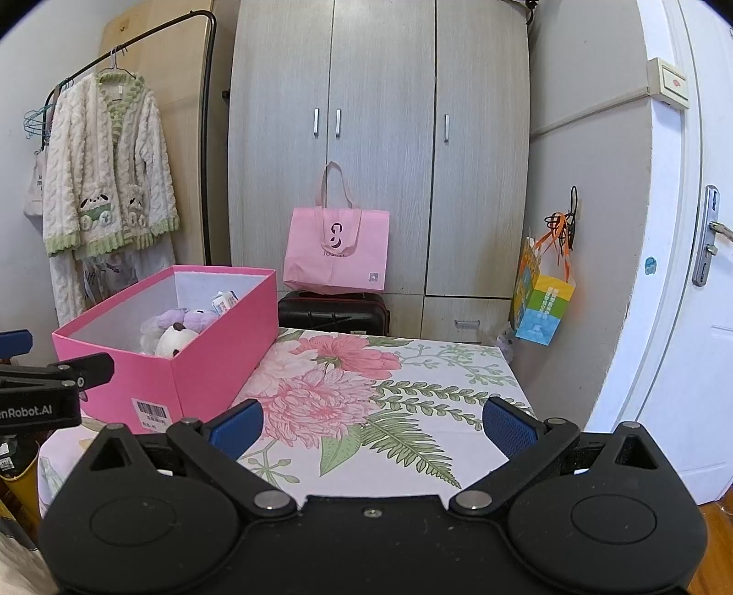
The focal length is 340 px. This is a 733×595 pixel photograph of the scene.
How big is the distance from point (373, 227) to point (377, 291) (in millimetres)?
202

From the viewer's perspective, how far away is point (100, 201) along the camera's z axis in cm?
77.2

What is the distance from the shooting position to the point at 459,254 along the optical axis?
3.808 feet

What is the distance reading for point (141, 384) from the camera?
264mm

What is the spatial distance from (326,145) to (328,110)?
0.403ft

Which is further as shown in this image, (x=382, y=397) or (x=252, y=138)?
(x=252, y=138)

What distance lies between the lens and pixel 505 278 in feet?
3.926

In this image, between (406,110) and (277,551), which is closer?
(277,551)

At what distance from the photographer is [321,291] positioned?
1064mm

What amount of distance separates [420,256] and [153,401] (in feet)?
3.340

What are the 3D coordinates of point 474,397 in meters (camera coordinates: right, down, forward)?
(0.131, 0.093, 0.417)

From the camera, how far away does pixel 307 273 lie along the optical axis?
3.379 ft

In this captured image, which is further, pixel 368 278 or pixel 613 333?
pixel 368 278

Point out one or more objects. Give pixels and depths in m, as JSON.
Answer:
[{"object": "floral bench", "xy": [412, 412], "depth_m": 0.385}]

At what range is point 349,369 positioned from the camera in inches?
18.48

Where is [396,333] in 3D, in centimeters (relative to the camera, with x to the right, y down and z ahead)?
(9.3, 3.1, 128.3)

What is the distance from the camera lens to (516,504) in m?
0.053

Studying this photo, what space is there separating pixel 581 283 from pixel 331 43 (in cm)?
107.3
